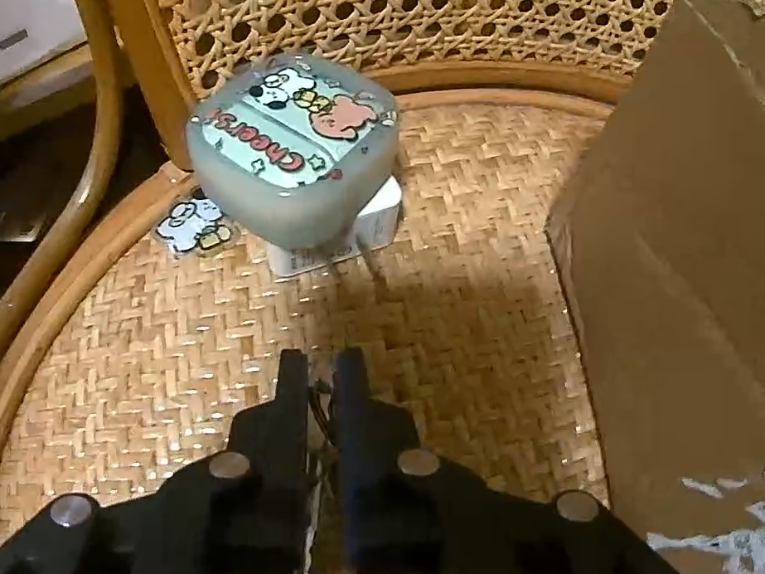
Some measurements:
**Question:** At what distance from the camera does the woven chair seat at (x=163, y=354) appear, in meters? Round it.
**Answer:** Approx. 0.16 meters.

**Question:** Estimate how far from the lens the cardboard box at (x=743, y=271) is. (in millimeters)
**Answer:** Approx. 83 millimeters.

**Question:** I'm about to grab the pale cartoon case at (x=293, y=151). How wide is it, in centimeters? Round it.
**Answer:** Approx. 6 centimeters.

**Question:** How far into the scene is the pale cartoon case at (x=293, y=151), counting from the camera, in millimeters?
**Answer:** Approx. 134 millimeters.

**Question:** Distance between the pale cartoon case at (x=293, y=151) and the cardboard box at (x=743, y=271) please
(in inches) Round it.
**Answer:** Approx. 5 inches.

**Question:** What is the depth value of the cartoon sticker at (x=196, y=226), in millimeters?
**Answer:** Approx. 183 millimeters.

